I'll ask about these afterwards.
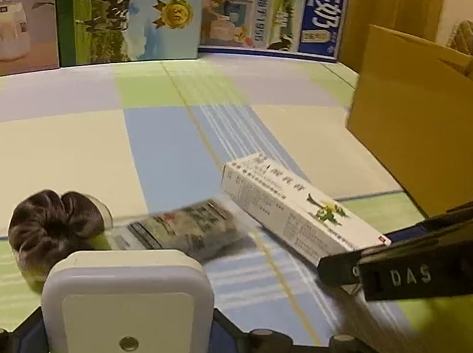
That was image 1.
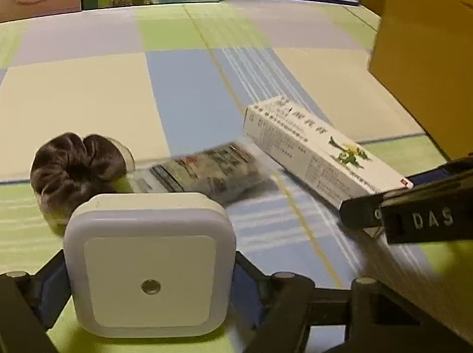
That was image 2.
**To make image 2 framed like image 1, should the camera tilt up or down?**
Up

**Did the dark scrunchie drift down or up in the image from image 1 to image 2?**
Up

